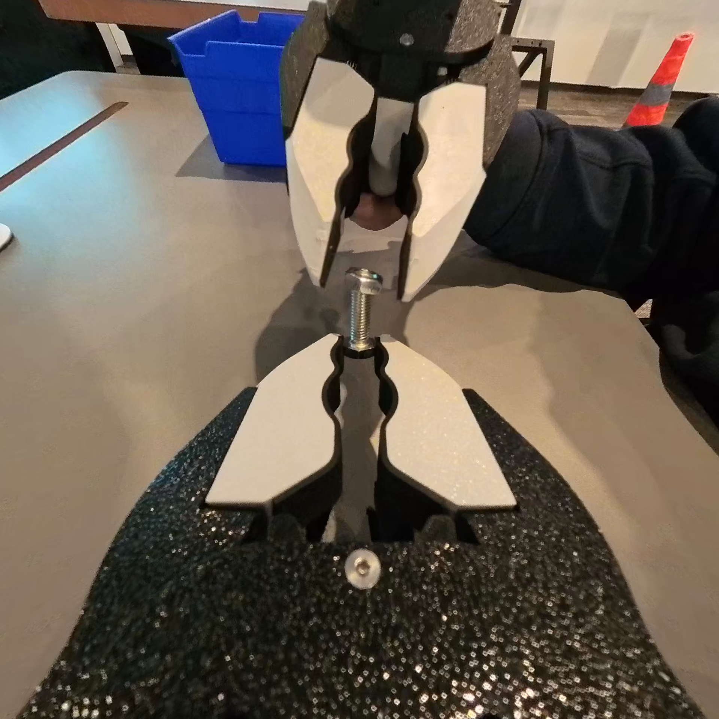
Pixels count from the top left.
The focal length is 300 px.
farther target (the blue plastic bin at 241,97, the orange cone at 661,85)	The orange cone.
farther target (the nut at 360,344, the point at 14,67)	The point at 14,67.
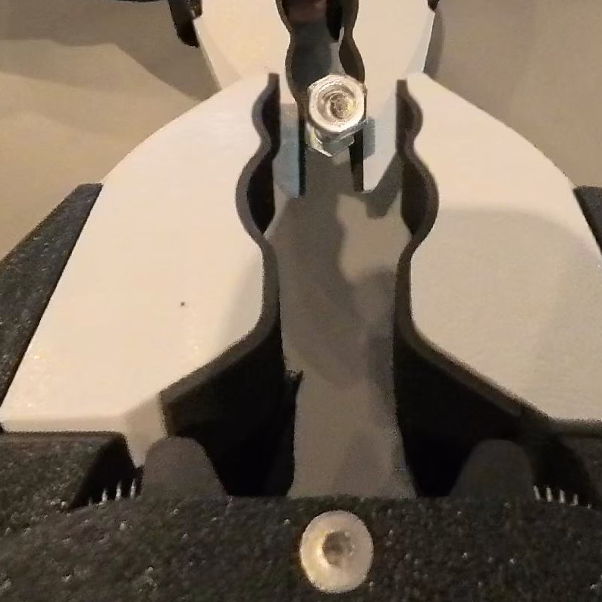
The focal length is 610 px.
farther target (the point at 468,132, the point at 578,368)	The point at 468,132.
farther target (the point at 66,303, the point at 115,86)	The point at 115,86.
